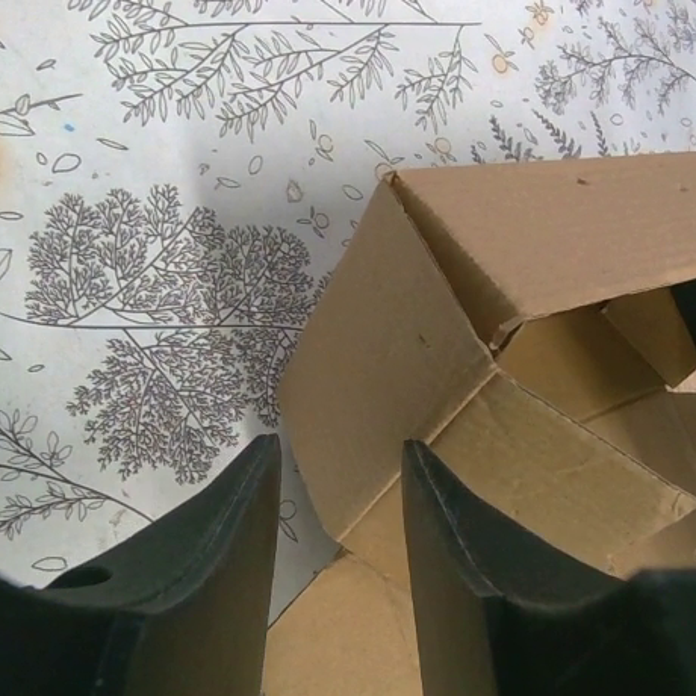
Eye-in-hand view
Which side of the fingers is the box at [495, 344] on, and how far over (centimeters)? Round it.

right: 3 cm

